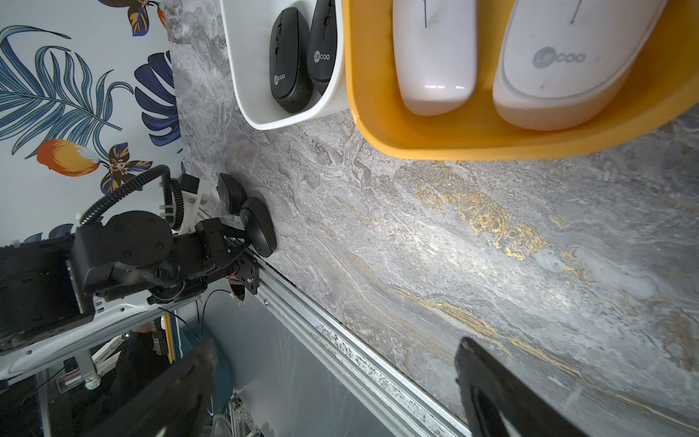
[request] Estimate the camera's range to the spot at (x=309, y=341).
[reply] The depth is 39.5 centimetres.
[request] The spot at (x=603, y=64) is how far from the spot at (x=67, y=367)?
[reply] Straight line: 121.4 centimetres.
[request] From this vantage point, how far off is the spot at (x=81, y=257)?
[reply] That's 22.1 centimetres.
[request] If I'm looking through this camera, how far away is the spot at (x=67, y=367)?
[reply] The camera is 72.3 centimetres from the spot at (x=67, y=367).
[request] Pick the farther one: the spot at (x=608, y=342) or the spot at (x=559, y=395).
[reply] The more distant is the spot at (x=559, y=395).
